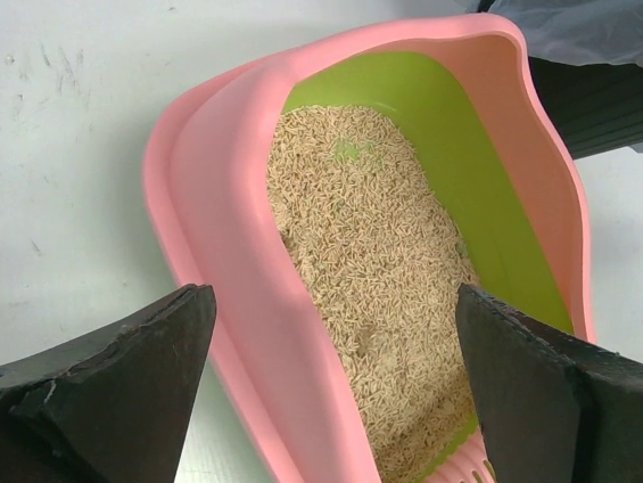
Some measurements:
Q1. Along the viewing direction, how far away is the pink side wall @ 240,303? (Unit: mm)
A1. 215 mm, roughly.

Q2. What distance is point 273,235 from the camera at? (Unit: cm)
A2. I'd say 19.3 cm.

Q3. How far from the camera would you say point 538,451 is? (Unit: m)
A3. Approximately 0.087 m.

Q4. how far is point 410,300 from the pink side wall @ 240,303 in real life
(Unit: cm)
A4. It comes to 20.0 cm.

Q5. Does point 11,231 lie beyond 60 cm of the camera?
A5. no

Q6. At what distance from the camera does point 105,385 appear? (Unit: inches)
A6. Point 105,385 sits about 3.3 in away.

